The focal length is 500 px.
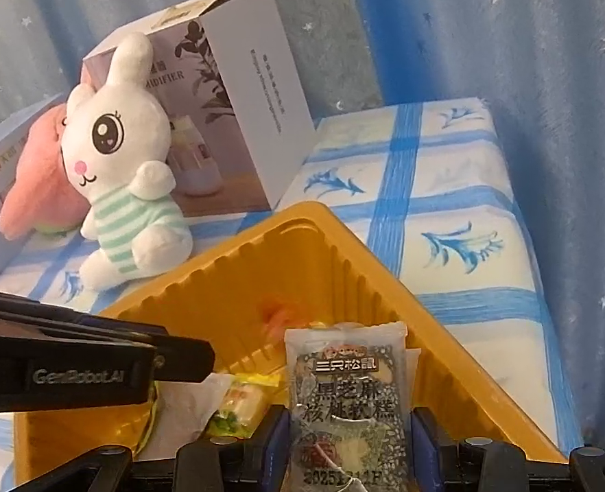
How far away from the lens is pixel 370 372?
0.473 feet

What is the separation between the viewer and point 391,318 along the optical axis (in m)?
0.225

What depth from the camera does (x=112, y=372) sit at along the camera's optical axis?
0.138m

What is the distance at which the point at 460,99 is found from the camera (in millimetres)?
538

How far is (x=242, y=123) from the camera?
41.2 cm

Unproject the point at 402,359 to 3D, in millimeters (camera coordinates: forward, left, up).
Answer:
(146, -29, -33)

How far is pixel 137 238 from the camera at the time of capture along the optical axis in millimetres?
369

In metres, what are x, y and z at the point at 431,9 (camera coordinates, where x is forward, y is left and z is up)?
(0.513, -0.136, 0.264)

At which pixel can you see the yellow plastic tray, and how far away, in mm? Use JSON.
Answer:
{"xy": [461, 364], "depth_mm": 188}

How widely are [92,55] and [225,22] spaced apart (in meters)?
0.128

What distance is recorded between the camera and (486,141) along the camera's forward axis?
449mm

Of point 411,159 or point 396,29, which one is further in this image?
point 396,29

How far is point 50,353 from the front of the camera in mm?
119

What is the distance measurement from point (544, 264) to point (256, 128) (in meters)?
0.410

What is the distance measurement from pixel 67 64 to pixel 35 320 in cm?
80.3

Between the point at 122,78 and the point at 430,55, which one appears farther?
the point at 430,55

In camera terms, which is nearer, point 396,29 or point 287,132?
point 287,132

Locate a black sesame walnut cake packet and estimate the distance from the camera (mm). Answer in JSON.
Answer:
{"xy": [348, 425], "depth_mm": 134}

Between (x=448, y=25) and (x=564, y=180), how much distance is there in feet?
0.711
